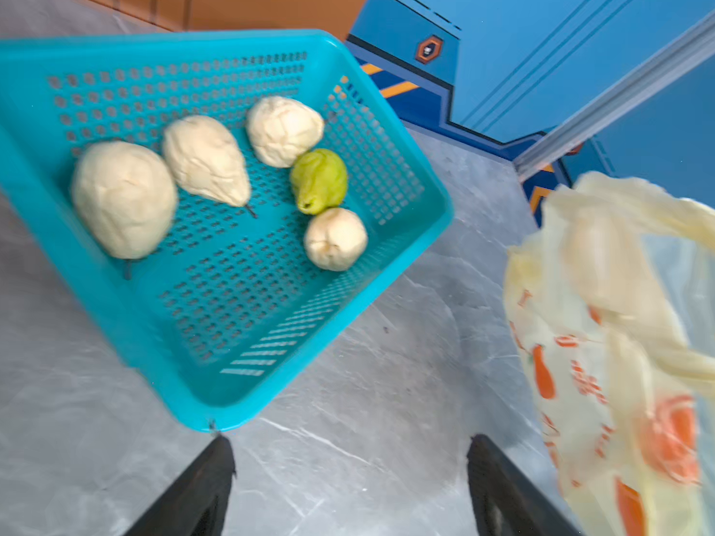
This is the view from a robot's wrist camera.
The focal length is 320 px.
Report the depth value at the surface at <195, 412>. In centimetres, please.
Around 17.7 cm.

Depth estimate for the teal basket at <136, 39>, please. In centimetres, please.
Around 24.4 cm.

Depth-wise, the surface at <145, 523> or the surface at <194, 140>: which comes first?
The surface at <145, 523>.

how about the surface at <649, 147>, is it farther than 30 cm from the camera
Yes.

How far off is the surface at <214, 335> from whoever took this picture? In centimetres, please.
Around 29.4 cm.

